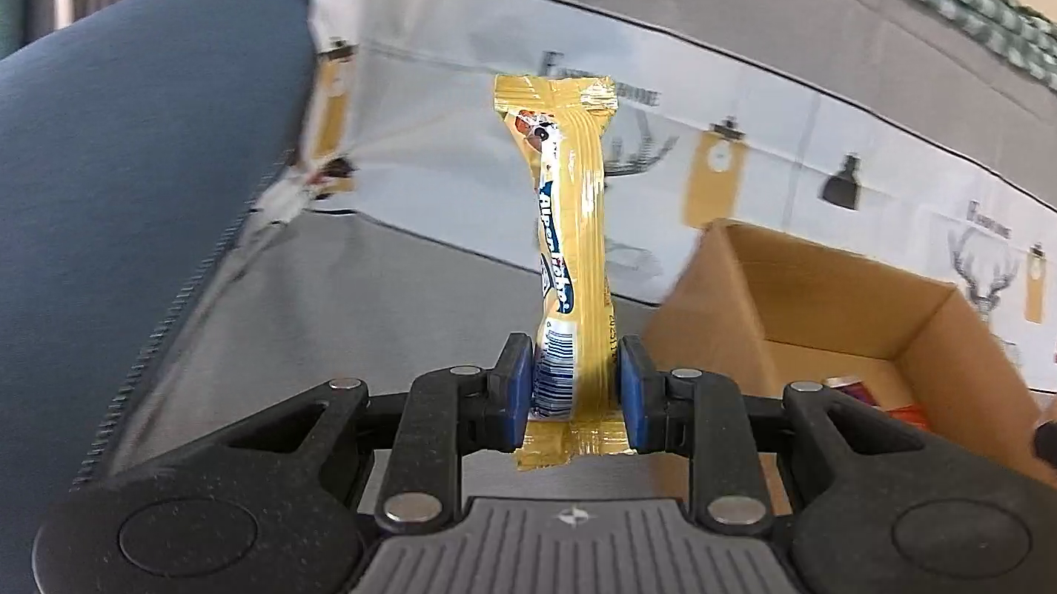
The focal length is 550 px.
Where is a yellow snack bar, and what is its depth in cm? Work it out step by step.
Position in the image: (557, 119)
Edge pixels: (554, 78), (567, 460)
Apparent size = sqrt((567 - 554)^2 + (460 - 78)^2) = 382 px
Actual size ≈ 10.8 cm
Distance = focal length * actual size / apparent size = 550 * 10.8 / 382 = 15.5 cm
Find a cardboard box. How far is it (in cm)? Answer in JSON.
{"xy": [800, 316], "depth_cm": 43.9}
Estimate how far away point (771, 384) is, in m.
0.25
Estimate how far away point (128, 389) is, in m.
0.21
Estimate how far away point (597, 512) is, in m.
0.06
